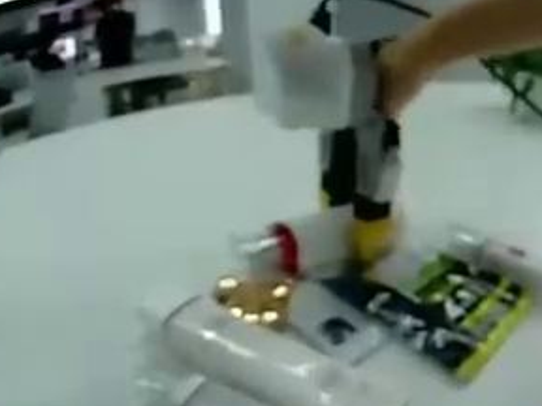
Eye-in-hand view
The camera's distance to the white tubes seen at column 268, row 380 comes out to 21.2 cm.
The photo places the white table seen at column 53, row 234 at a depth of 44.1 cm.
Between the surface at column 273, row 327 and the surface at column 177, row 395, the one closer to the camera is the surface at column 177, row 395.
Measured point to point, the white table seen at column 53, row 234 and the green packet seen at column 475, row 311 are 45.8 cm apart.
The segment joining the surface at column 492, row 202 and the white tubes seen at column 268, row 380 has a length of 38.6 cm.
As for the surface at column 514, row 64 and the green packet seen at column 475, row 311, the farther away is the surface at column 514, row 64.
